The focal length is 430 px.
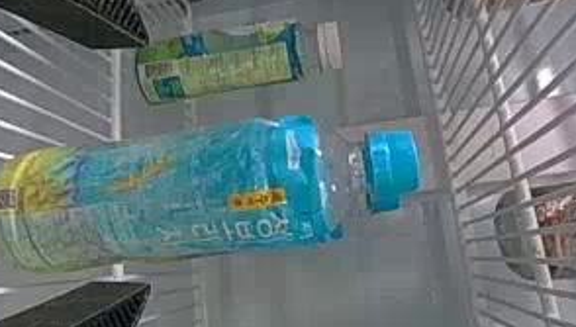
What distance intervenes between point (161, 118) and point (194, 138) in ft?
0.979

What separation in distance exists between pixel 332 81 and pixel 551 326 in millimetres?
343

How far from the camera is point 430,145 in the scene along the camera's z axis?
18.16 inches

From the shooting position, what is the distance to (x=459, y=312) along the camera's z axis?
0.428 m

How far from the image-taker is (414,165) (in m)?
0.192

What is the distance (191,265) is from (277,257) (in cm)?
9.5

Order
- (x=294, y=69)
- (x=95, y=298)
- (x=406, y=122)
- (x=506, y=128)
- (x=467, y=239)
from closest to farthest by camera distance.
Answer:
1. (x=95, y=298)
2. (x=506, y=128)
3. (x=294, y=69)
4. (x=467, y=239)
5. (x=406, y=122)

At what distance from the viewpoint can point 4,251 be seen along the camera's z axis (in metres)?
0.206

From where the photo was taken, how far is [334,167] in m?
0.194

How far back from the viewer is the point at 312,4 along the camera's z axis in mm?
525

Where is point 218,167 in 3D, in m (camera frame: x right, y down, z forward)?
(-0.031, 0.002, 0.190)

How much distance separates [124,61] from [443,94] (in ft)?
1.051

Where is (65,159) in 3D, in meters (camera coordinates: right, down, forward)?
(-0.108, -0.002, 0.209)

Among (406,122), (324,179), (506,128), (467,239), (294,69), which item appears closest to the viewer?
(324,179)

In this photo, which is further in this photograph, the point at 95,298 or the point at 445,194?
the point at 445,194

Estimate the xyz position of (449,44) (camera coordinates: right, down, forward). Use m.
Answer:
(0.154, -0.114, 0.399)

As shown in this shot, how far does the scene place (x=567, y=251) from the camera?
0.260 metres

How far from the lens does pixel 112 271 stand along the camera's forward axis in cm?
30.9

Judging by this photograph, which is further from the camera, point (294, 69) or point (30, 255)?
point (294, 69)

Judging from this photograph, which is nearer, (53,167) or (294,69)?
(53,167)

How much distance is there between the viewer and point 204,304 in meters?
0.465

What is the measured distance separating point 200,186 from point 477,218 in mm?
279

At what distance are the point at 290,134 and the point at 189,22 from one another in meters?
0.400
